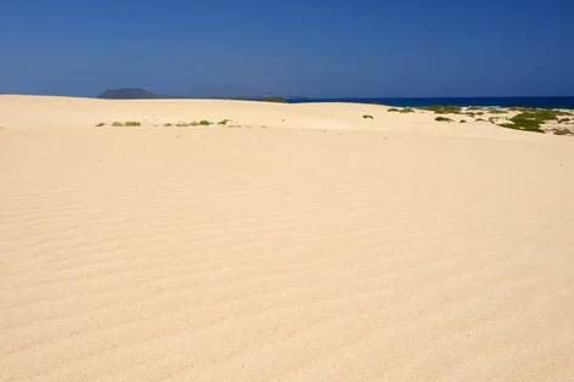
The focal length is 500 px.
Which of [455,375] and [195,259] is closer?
[455,375]

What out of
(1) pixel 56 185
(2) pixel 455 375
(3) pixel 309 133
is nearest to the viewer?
(2) pixel 455 375

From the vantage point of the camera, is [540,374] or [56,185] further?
[56,185]

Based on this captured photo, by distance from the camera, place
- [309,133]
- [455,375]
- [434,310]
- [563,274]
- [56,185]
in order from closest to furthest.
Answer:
[455,375] → [434,310] → [563,274] → [56,185] → [309,133]

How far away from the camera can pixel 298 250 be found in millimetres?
3541

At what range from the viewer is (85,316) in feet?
7.89

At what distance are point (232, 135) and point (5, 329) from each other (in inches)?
381

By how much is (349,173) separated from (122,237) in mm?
4005

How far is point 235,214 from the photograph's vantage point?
447 cm

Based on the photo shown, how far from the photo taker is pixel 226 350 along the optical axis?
7.14ft

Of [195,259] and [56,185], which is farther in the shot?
[56,185]

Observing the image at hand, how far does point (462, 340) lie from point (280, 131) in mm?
11113

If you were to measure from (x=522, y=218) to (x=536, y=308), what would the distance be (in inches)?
84.9

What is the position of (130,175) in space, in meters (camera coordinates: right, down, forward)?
(-2.00, -0.20, 6.32)

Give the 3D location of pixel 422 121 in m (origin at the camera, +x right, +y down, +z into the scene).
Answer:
(5.78, -2.99, 21.93)

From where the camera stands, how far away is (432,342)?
2.32 m

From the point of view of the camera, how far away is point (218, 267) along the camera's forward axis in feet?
10.3

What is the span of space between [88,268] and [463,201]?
12.7 ft

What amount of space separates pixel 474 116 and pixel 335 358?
27.6 meters

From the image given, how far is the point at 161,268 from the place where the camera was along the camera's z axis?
3.08 m

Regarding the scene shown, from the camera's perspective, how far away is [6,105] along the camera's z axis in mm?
21548

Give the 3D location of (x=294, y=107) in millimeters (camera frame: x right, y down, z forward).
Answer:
(421, -4692, 28463)

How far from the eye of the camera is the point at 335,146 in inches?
410
